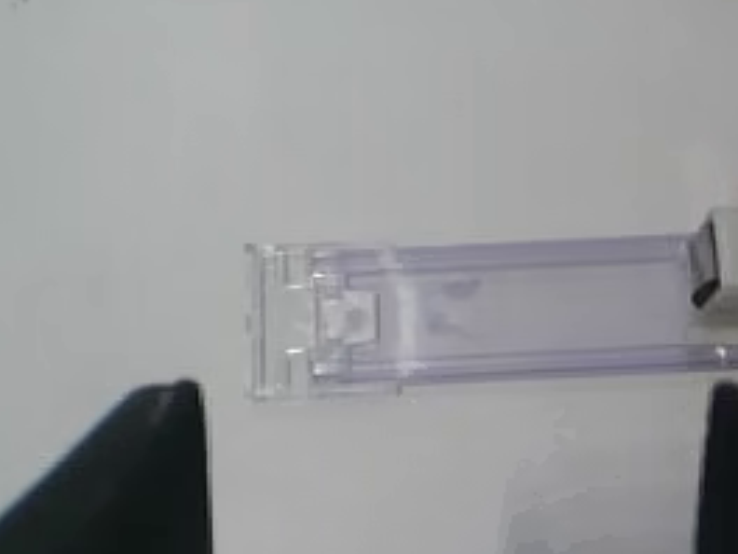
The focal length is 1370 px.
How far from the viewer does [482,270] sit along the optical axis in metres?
0.344

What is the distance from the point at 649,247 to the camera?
34.2 cm

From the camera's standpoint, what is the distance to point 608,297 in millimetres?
340

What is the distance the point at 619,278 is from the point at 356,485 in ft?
0.267

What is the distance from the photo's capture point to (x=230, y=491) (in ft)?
1.097

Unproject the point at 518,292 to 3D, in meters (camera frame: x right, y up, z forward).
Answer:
(0.037, -0.004, 0.342)

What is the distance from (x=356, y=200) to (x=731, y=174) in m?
0.097

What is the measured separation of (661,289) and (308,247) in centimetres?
8.9

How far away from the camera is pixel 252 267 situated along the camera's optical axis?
0.348m

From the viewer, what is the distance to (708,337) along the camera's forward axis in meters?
0.332

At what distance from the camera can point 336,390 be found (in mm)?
338

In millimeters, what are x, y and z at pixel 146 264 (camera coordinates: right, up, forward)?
(-56, 3, 351)

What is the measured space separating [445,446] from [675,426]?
0.055 metres

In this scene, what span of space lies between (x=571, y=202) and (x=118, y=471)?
10.16 inches

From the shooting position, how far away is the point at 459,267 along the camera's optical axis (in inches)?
13.57

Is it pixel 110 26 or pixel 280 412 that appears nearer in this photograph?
pixel 280 412

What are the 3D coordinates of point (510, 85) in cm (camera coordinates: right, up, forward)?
(3.7, 5.0, 35.7)

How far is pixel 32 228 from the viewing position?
0.356m

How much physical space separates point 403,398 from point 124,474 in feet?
0.784

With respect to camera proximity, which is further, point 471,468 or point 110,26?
point 110,26
